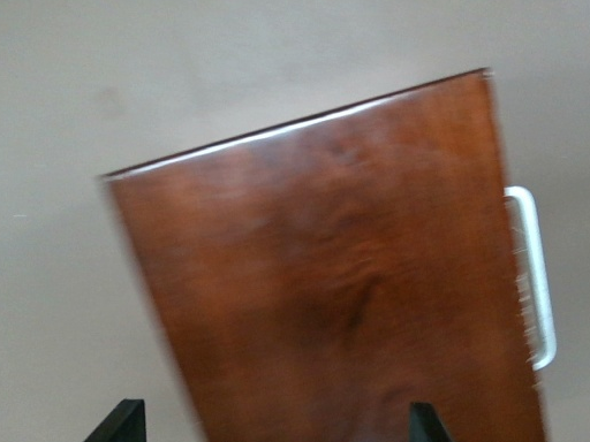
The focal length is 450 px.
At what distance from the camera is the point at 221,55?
0.477 metres

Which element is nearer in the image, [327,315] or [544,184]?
[327,315]

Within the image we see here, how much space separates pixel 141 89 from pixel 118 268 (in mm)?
205

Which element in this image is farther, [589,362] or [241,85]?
[589,362]

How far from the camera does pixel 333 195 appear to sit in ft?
0.963

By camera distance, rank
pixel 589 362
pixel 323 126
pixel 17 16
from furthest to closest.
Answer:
pixel 589 362 → pixel 17 16 → pixel 323 126

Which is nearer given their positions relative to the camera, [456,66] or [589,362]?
[456,66]

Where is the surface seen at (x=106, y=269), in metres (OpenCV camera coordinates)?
(-0.220, 0.058, 0.524)

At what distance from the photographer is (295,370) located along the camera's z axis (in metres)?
0.318

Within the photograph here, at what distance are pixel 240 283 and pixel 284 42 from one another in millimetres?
285

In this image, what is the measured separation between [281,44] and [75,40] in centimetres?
21.5

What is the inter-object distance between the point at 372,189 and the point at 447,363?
0.140 metres

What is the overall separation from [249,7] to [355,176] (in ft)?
0.897

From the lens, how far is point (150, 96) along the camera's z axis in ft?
1.595

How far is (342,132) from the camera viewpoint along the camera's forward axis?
0.938 feet

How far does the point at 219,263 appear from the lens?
303mm

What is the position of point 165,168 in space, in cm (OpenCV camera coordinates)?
(-8.4, -3.4, 29.2)

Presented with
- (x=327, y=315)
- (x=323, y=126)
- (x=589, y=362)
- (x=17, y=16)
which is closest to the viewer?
(x=323, y=126)

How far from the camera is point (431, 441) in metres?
0.118

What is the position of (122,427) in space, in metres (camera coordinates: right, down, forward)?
(-0.051, 0.061, 0.130)

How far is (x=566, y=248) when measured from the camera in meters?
0.510

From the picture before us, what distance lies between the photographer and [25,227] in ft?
1.692

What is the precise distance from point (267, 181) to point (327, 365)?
139mm
